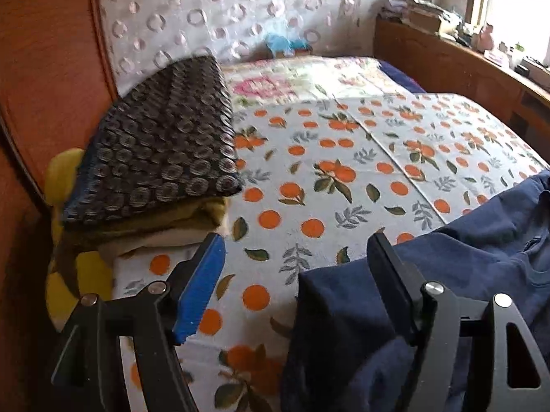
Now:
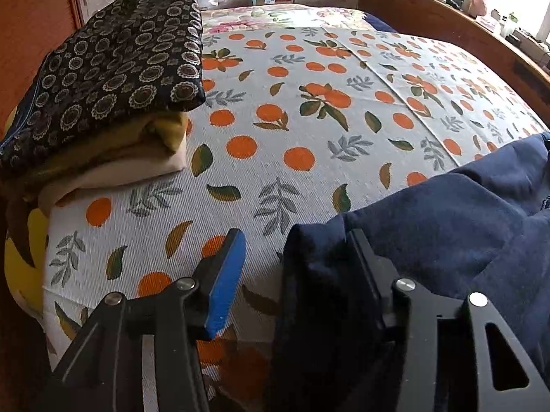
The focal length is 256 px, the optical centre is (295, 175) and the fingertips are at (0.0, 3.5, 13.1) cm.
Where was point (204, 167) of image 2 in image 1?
[241, 235]
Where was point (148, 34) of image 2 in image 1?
[189, 123]
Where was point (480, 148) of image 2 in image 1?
[469, 202]
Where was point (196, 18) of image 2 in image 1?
[226, 105]
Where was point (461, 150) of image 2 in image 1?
[450, 208]
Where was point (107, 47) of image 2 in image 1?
[153, 128]
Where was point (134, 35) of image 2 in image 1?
[176, 120]
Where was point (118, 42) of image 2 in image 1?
[164, 126]
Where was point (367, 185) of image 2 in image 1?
[363, 247]
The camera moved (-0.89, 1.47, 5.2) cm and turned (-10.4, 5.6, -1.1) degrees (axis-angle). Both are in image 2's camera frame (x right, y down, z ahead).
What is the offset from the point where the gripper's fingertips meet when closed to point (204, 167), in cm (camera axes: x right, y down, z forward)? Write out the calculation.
Same point in image 1: (241, 235)
Lens distortion: too large to triangulate
Estimated depth ≈ 13.6 cm
Right of the camera ≈ -5.1 cm
Down from the camera ≈ -0.4 cm
From the fingertips = (right, down, depth) − fingertips = (-5.1, -0.4, 13.6) − (0.0, 3.5, 13.1) = (-5.1, -3.9, 0.5) cm
Between the fingers? no
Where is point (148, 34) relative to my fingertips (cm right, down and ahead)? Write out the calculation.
Same point in image 1: (189, 123)
Lens distortion: too large to triangulate
Estimated depth ≈ 14.2 cm
Right of the camera ≈ -10.7 cm
Down from the camera ≈ -10.2 cm
From the fingertips = (right, down, depth) − fingertips = (-10.7, -10.2, 14.2) − (0.0, 3.5, 13.1) = (-10.7, -13.7, 1.1) cm
Between the fingers? no
